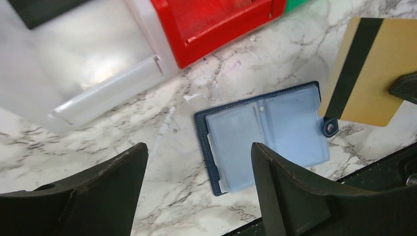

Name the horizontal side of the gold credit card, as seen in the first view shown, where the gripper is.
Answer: Left.
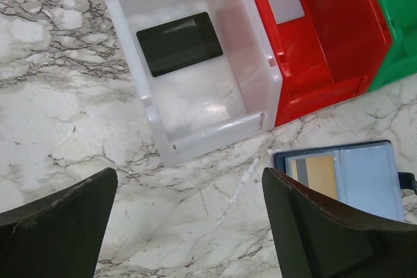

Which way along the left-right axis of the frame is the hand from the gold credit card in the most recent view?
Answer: Left.
